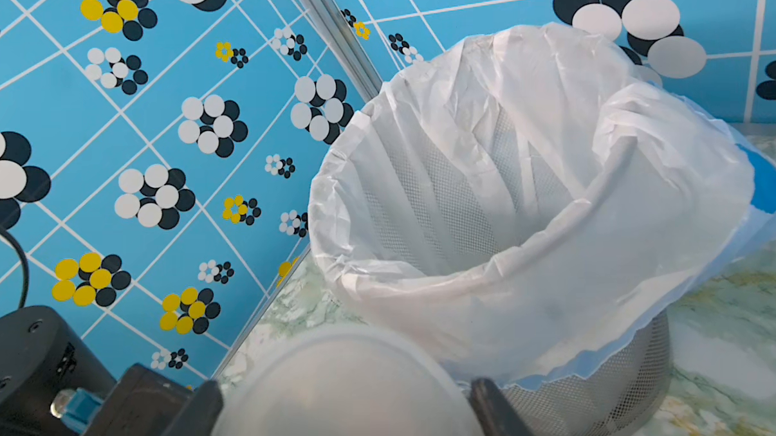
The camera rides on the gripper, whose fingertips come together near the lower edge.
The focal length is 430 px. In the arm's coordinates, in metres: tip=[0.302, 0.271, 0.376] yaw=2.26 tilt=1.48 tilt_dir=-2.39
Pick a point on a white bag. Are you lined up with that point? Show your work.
White bag: pixel (533, 195)
Going straight down, the gripper lands: below the picture
Gap right in the picture ≈ 0.080 m
Gap up in the picture ≈ 0.295 m
Picture right, in the arm's axes = (cos(yaw), sin(yaw)) = (cos(2.26), sin(2.26)) = (-0.636, 0.772)
Picture up, in the arm's axes = (-sin(yaw), cos(yaw)) = (-0.772, -0.636)
Move = gap right × picture right + gap up × picture up = 0.080 × (-0.636, 0.772) + 0.295 × (-0.772, -0.636) = (-0.279, -0.126) m
Target = tip + move = (0.302, 0.271) + (-0.279, -0.126) = (0.023, 0.145) m
Length of the move = √((-0.279)² + (-0.126)²) = 0.306 m
Lined up (within 0.02 m)? 0.306 ≥ 0.02, so no
